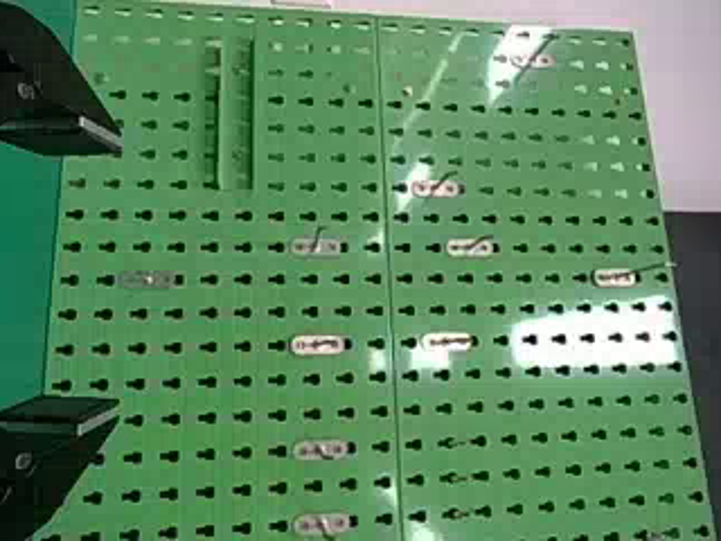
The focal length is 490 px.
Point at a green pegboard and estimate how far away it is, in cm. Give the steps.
Position in the image: (294, 111)
Edge pixels: (57, 270), (668, 270)
Apparent size = 668 - 57 = 611 px
Physical size ≈ 109.5 cm
Depth = focal length × physical size / apparent size = 490 × 109.5 / 611 = 87.8 cm
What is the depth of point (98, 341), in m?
0.77
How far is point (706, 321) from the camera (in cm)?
97.5
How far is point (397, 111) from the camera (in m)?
0.91
